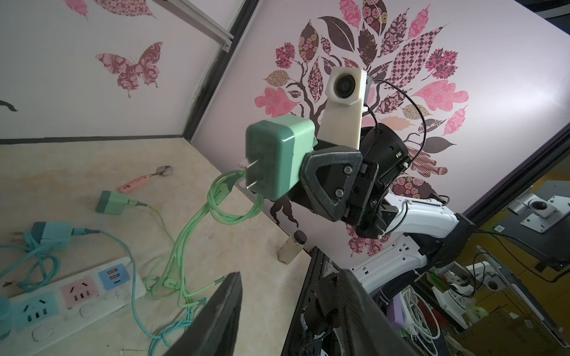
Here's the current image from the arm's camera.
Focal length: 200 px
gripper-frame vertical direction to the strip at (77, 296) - down
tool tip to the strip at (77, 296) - 382 millimetres
